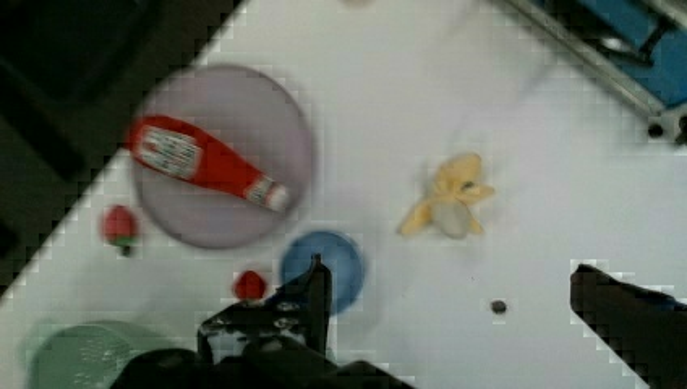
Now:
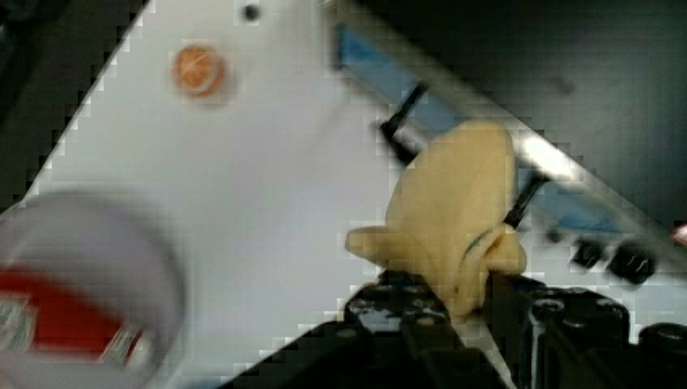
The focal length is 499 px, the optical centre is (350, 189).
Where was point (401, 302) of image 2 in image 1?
on the gripper
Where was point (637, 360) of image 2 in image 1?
on the gripper
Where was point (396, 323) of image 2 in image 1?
on the gripper
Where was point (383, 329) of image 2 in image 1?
on the gripper
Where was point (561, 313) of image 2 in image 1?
on the gripper
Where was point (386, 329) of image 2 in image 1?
on the gripper
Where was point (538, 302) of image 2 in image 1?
on the gripper
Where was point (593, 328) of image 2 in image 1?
on the gripper
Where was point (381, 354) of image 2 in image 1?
on the gripper
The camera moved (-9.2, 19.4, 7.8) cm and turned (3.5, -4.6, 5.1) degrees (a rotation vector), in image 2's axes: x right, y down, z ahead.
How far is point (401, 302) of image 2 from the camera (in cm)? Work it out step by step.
Match in image 1: it moves with the camera, so can't triangulate
Depth ≈ 12.5 cm
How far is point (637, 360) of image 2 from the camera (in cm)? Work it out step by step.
Match in image 1: it moves with the camera, so can't triangulate
Depth ≈ 8.9 cm
